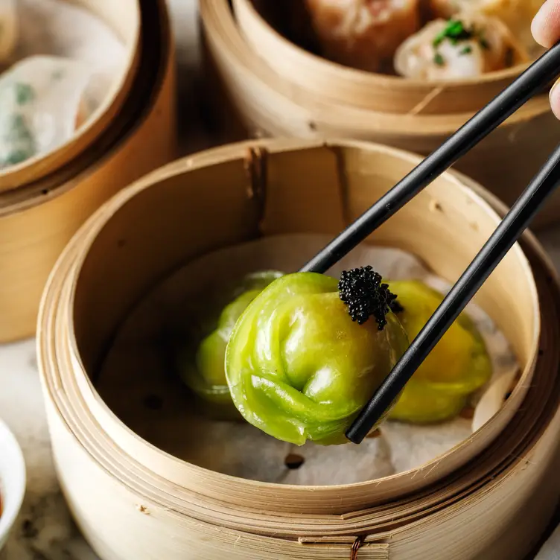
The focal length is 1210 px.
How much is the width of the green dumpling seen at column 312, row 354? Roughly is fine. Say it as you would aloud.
five centimetres

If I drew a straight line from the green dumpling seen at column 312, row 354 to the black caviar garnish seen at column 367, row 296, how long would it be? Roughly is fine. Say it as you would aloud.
two centimetres

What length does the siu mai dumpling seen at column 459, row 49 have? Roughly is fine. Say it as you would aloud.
four centimetres

